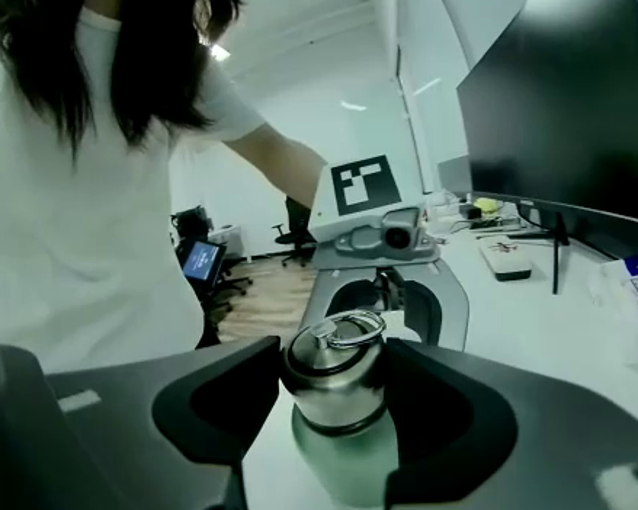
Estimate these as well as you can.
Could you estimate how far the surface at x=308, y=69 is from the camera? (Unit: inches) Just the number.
98.1
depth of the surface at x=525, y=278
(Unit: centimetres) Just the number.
28.4
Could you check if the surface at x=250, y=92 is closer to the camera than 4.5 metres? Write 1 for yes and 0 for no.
1
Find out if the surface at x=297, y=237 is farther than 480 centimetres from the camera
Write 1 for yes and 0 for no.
0
